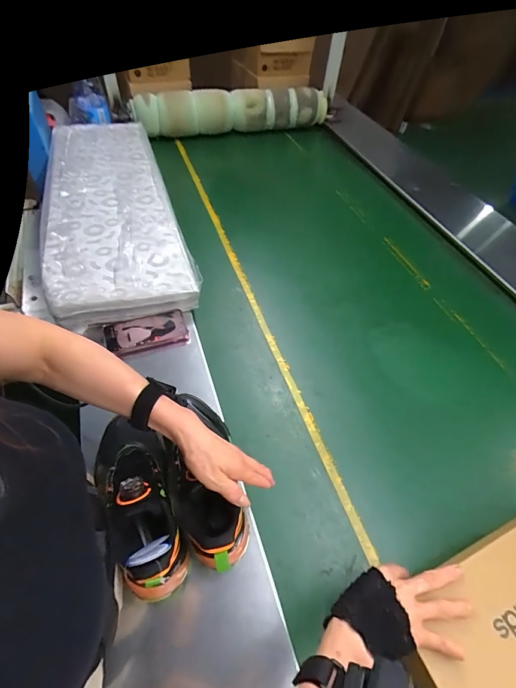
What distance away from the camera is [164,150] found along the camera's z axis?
1.26 meters

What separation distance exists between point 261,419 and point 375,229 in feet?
2.35

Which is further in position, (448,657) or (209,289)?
(209,289)

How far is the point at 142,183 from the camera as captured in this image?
38.77 inches

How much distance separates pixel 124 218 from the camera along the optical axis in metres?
0.84

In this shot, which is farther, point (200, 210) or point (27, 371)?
point (200, 210)

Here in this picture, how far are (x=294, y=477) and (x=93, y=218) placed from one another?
0.76 m

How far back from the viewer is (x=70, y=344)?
39.5cm

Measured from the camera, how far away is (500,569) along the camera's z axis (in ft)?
1.35

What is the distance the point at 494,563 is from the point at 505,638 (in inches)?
2.79

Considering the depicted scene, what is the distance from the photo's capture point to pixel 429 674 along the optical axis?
0.35 metres

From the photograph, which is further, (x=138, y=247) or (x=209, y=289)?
(x=209, y=289)

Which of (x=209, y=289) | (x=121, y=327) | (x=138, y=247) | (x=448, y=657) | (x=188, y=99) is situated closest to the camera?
(x=448, y=657)

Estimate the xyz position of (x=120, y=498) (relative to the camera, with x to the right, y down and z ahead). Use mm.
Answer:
(-163, 184, 406)

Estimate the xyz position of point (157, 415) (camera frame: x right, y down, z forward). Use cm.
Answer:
(-11.8, 8.4, 40.1)

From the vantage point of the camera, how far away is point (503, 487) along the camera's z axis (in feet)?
2.02

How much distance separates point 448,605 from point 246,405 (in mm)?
410

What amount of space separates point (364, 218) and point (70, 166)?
94.5 centimetres

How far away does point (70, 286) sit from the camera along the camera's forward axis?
69.2 centimetres

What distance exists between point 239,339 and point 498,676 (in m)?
0.61

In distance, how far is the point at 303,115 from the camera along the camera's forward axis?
1462mm

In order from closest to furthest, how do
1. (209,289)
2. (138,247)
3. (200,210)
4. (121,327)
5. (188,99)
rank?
1. (121,327)
2. (138,247)
3. (209,289)
4. (200,210)
5. (188,99)

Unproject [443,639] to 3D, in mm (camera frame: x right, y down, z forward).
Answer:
(194, 310, 359)
